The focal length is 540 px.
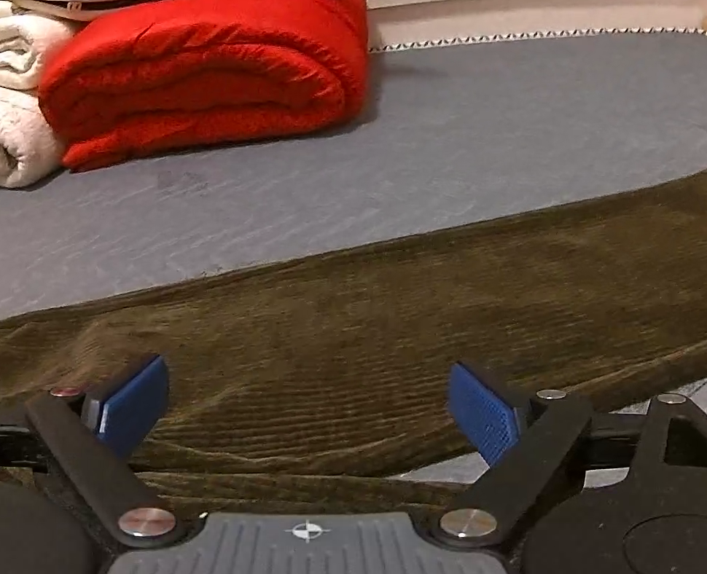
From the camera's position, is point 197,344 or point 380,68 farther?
point 380,68

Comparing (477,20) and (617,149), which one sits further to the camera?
(477,20)

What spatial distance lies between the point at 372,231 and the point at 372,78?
2.024 feet

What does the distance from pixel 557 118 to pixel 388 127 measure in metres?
0.262

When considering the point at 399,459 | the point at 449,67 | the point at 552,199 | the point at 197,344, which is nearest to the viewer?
the point at 399,459

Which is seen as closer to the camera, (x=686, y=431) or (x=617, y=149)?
(x=686, y=431)

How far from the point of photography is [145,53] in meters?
0.751

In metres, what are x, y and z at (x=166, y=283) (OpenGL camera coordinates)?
(-0.199, 0.002, -0.554)

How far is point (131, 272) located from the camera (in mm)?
582

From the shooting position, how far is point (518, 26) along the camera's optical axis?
1.141 metres

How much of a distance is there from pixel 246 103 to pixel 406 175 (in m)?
0.322

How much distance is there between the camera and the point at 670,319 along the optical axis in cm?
37.2

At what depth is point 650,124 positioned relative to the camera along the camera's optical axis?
0.663 meters

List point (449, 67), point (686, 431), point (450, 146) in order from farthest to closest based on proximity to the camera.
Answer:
1. point (449, 67)
2. point (450, 146)
3. point (686, 431)

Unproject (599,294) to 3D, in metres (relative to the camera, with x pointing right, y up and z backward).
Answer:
(0.204, -0.009, -0.416)

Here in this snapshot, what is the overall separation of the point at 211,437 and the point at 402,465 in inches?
5.07

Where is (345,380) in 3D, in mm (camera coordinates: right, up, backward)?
(-6, -68, -389)

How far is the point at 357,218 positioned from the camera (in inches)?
23.33

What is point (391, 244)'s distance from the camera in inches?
20.64

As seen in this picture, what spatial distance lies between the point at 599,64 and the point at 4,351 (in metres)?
1.063

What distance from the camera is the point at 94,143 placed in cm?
89.3

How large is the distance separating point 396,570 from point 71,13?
110.7cm

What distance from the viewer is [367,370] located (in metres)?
0.394
